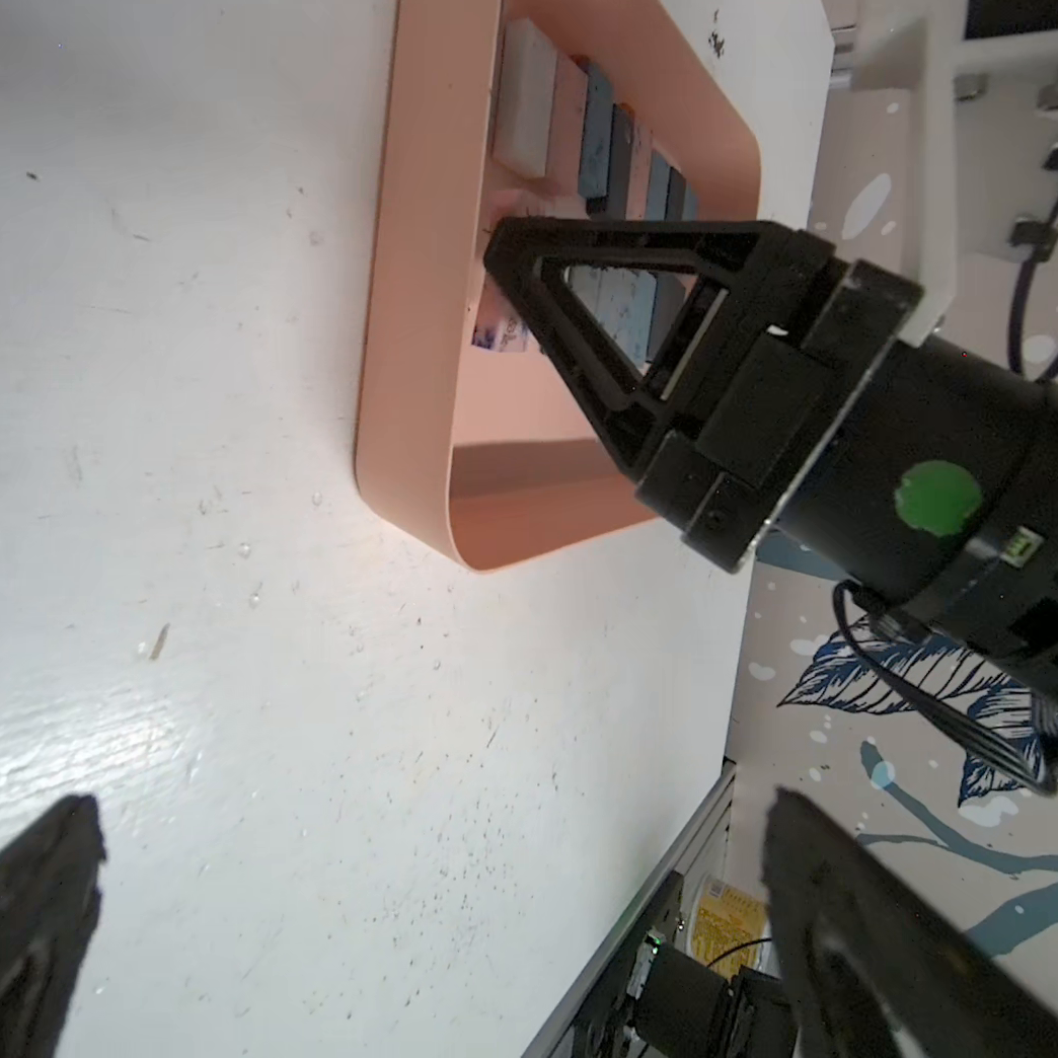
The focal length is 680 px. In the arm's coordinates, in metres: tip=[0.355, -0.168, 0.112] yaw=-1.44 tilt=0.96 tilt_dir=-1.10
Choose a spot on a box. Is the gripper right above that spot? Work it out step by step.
Box: pixel (407, 317)
Spot straight below the gripper: (80, 628)
Gap right in the picture ≈ 0.088 m
Gap up in the picture ≈ 0.062 m
Picture right, in the arm's axes = (cos(yaw), sin(yaw)) = (cos(-1.44), sin(-1.44)) = (0.130, -0.991)
Picture up, in the arm's axes = (-sin(yaw), cos(yaw)) = (0.991, 0.130)
Move = gap right × picture right + gap up × picture up = 0.088 × (0.130, -0.991) + 0.062 × (0.991, 0.130) = (0.073, -0.079) m
Goal = tip + move = (0.355, -0.168) + (0.073, -0.079) = (0.428, -0.247) m
Length of the move = √(0.073² + (-0.079)²) = 0.108 m
Lined up (within 0.02 m)? 0.108 ≥ 0.02, so no
